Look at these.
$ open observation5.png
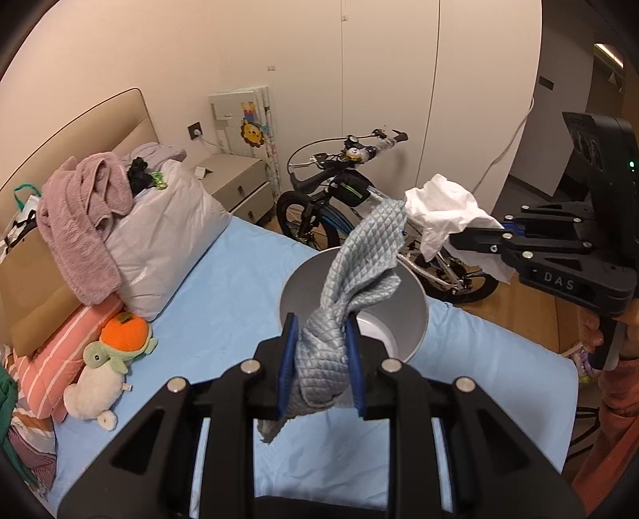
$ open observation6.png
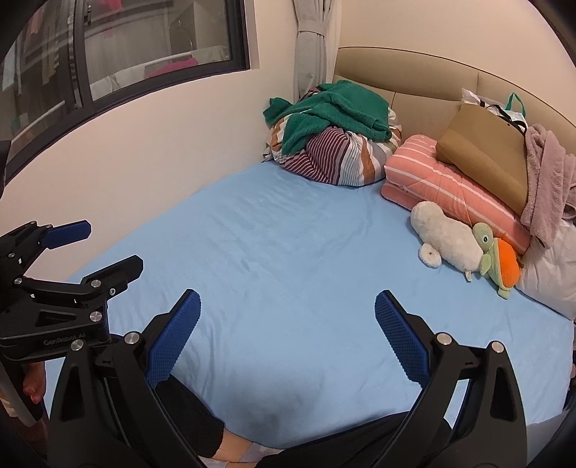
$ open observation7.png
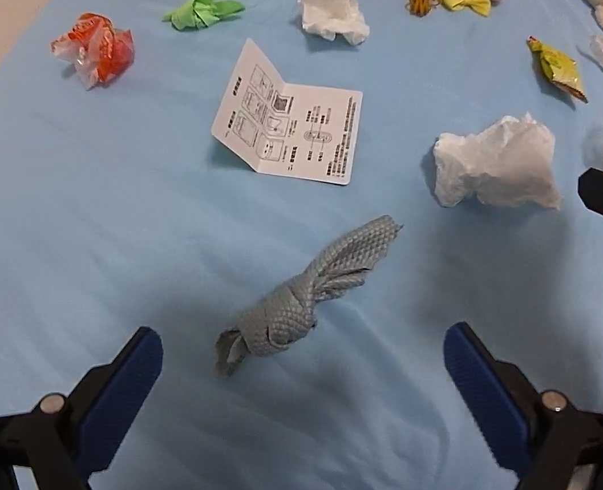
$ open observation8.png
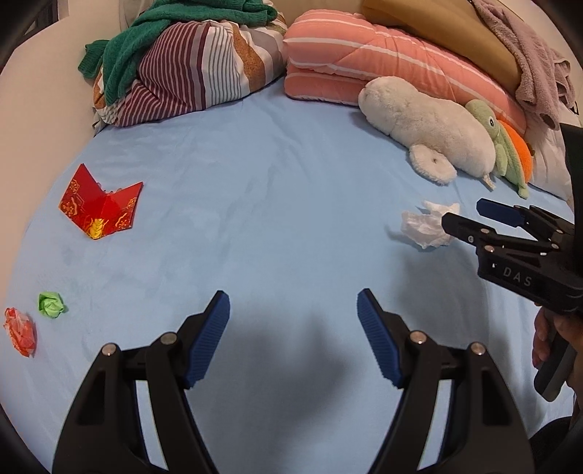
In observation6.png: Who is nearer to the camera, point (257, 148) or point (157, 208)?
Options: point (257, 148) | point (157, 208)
point (157, 208)
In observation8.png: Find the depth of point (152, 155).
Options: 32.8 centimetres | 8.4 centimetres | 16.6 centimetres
32.8 centimetres
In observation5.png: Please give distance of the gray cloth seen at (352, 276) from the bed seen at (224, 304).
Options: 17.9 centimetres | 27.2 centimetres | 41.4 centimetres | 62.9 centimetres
62.9 centimetres
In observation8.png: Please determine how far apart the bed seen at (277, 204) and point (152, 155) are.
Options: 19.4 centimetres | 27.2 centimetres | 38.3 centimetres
27.2 centimetres
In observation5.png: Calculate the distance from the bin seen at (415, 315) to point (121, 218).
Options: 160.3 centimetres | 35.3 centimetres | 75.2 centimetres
75.2 centimetres
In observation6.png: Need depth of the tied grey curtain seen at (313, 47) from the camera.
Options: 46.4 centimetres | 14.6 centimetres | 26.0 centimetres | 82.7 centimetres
82.7 centimetres
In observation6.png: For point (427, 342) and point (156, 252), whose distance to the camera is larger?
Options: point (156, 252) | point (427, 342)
point (156, 252)
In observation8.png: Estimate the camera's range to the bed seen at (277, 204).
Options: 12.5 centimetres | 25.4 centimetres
25.4 centimetres
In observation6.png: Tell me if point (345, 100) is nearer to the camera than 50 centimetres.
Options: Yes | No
No
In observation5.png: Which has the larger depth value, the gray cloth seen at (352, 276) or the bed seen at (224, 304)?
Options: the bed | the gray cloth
the bed
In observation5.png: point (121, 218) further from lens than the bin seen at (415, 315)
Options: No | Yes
Yes
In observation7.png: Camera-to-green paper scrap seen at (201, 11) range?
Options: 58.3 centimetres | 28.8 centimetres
28.8 centimetres
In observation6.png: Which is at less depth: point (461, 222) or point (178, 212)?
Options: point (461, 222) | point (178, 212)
point (461, 222)
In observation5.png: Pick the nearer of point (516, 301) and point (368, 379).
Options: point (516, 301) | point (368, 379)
point (368, 379)
